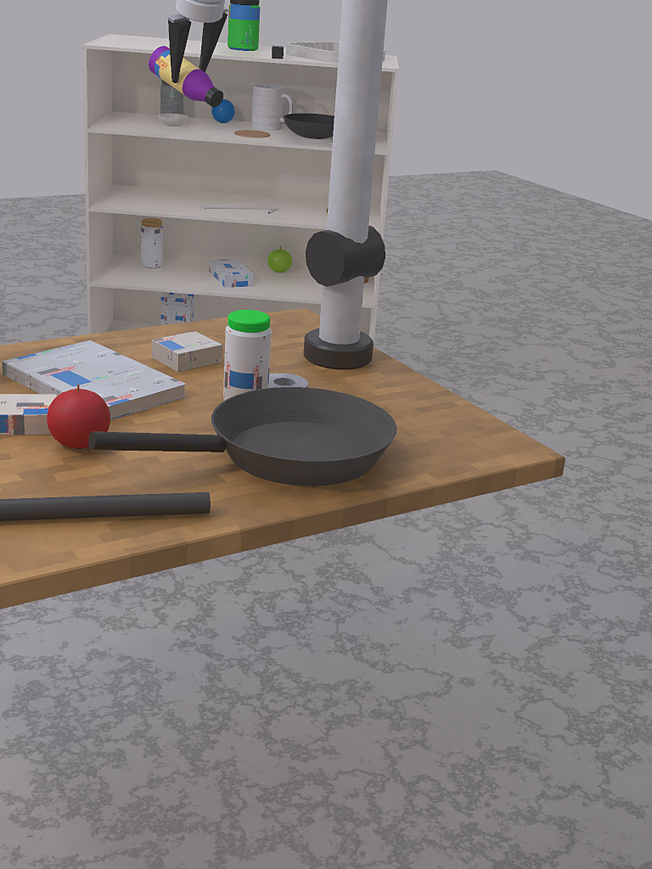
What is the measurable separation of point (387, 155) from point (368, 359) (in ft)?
4.760

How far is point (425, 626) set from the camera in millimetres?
2581

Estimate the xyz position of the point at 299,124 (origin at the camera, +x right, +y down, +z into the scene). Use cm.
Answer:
(-7.3, -84.2, 315.3)

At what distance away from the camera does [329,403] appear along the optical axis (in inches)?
63.04

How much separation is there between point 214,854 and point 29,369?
85.8 cm

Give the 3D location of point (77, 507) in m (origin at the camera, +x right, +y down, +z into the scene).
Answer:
(-0.278, 0.081, 1.301)

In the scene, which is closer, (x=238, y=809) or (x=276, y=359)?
(x=276, y=359)

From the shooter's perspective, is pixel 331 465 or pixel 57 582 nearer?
pixel 57 582

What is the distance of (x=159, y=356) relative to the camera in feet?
5.850

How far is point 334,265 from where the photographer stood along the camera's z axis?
5.729 ft

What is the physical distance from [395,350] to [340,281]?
2495mm

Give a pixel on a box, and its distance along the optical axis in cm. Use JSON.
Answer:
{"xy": [186, 351], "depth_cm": 175.0}

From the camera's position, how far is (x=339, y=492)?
4.663 feet

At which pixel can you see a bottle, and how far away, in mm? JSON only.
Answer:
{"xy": [188, 78], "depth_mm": 1923}

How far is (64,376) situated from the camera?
5.416 feet

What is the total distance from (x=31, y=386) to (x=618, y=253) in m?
4.624

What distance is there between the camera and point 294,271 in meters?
3.533

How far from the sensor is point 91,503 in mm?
1305

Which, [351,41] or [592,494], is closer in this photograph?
[351,41]
